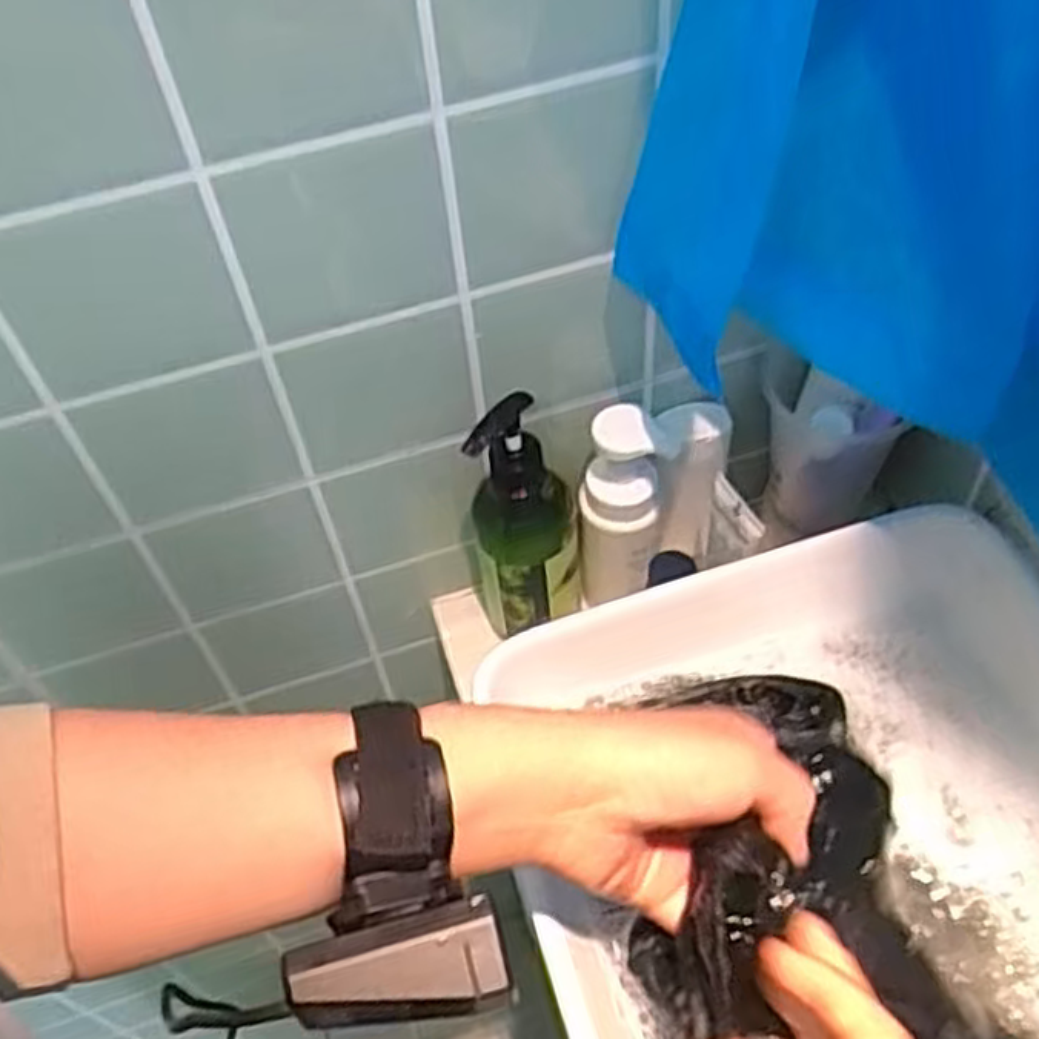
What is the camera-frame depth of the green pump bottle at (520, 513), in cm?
60.2
